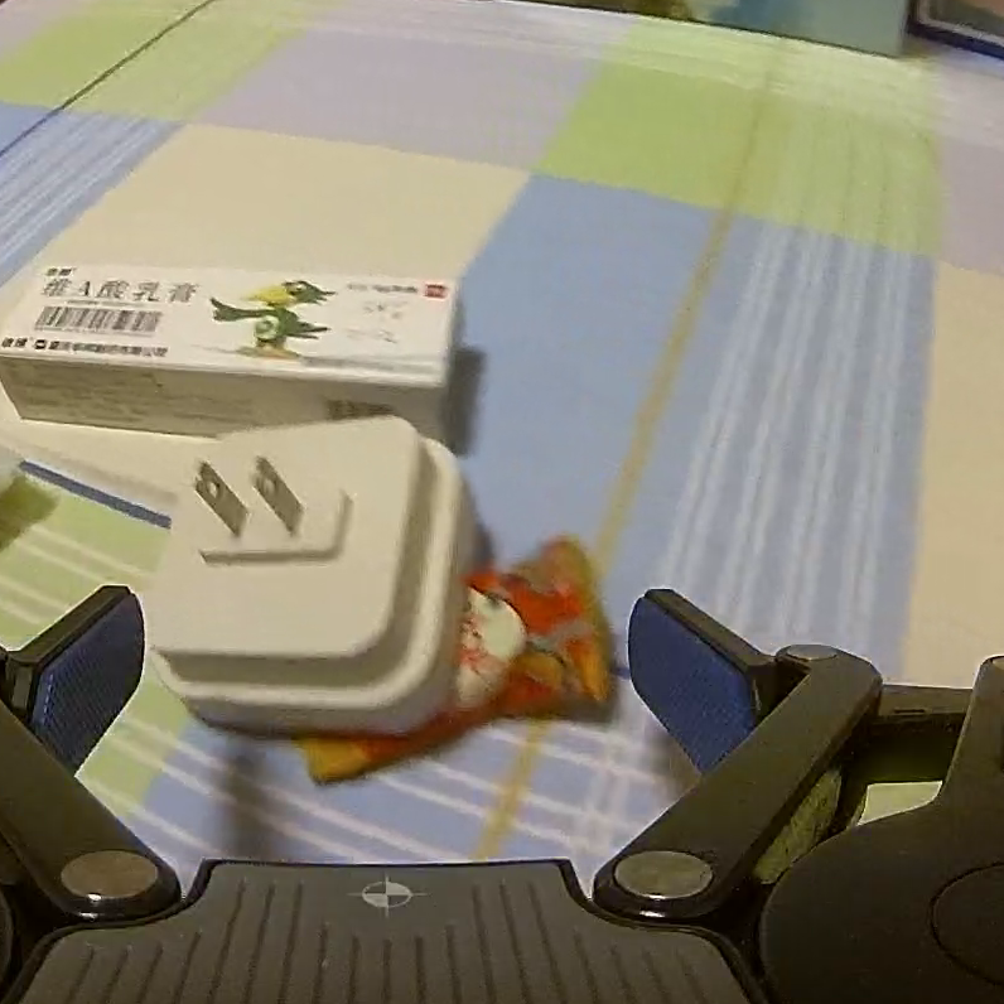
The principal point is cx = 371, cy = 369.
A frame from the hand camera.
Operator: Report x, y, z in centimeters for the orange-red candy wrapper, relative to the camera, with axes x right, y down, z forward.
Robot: 3.0, 5.4, 18.3
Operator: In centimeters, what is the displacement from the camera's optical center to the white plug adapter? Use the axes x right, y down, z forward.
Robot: -1.2, 3.8, 17.5
